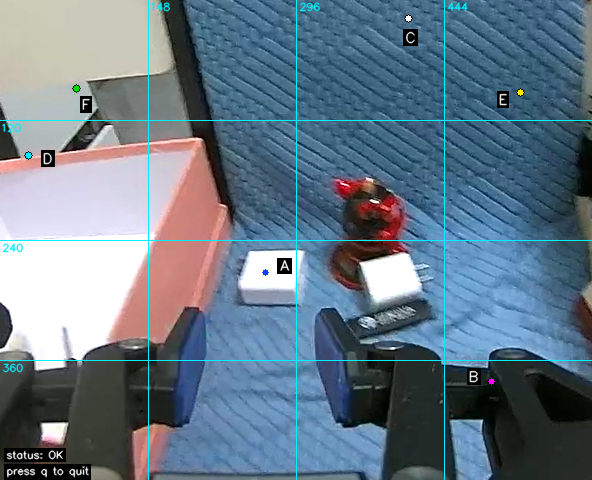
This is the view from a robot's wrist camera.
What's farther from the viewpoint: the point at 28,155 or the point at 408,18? The farther one is the point at 28,155.
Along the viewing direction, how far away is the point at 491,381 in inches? 4 inches.
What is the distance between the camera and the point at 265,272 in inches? 20 inches or so.
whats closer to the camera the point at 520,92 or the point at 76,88 The point at 520,92 is nearer the lens.
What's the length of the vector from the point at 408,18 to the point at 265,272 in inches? 10 inches
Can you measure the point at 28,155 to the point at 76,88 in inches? Approximately 8 inches.
